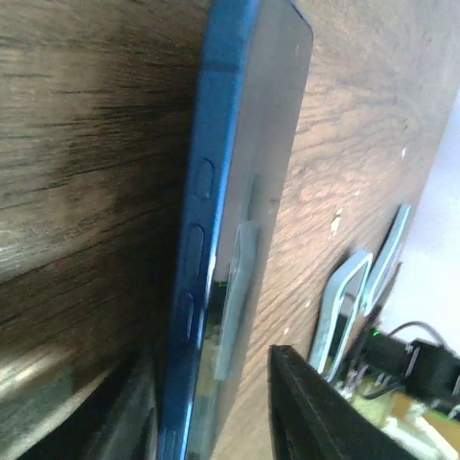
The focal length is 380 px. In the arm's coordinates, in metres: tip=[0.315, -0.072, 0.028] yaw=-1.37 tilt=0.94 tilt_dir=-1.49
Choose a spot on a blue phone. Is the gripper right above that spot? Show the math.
Blue phone: pixel (259, 40)
Where the gripper would land: (213, 370)
Gap right in the image ≈ 0.008 m
Gap up in the image ≈ 0.074 m
Image right, in the arm's axes = (cos(yaw), sin(yaw)) = (cos(-1.37), sin(-1.37)) = (0.199, -0.980)
Image up, in the arm's axes = (-sin(yaw), cos(yaw)) = (0.980, 0.199)
Move = gap right * image right + gap up * image up = 0.008 * (0.199, -0.980) + 0.074 * (0.980, 0.199) = (0.074, 0.007) m
Target = tip + move = (0.315, -0.072) + (0.074, 0.007) = (0.389, -0.065) m
Length of the move = sqrt(0.074^2 + 0.007^2) = 0.074 m
Lined up (within 0.02 m)? 0.074 >= 0.02, so no
